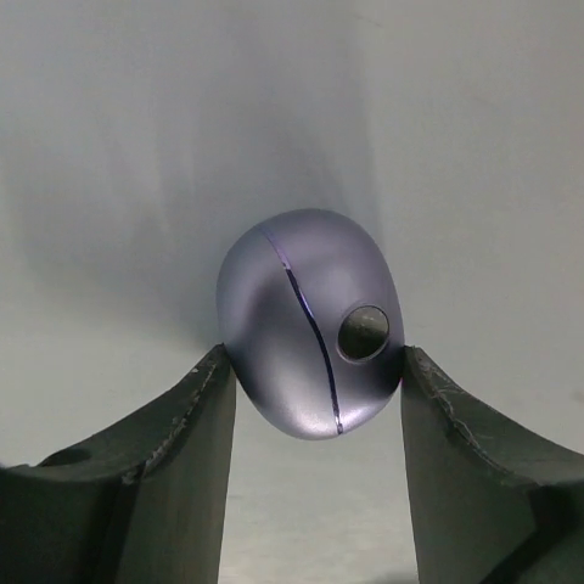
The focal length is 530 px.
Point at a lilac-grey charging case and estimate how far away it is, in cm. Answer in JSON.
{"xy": [297, 323], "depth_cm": 12.1}
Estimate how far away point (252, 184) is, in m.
0.140
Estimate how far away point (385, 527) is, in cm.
19.8
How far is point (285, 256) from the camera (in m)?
0.122
